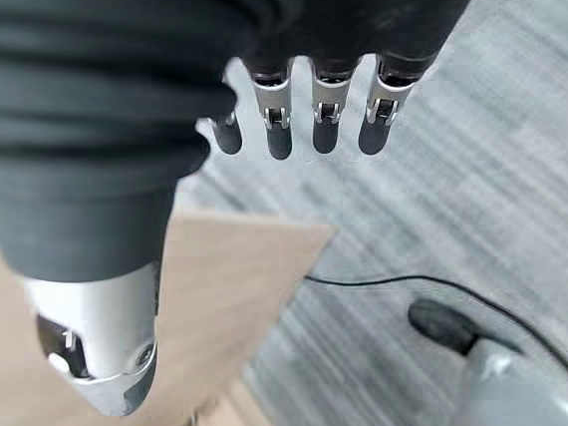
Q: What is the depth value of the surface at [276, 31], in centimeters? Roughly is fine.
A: 7
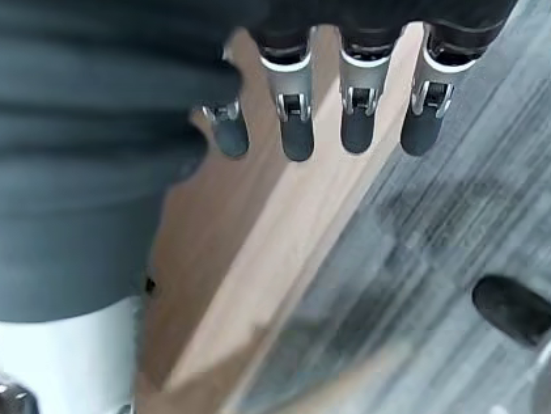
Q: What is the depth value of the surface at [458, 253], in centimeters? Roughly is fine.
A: 59
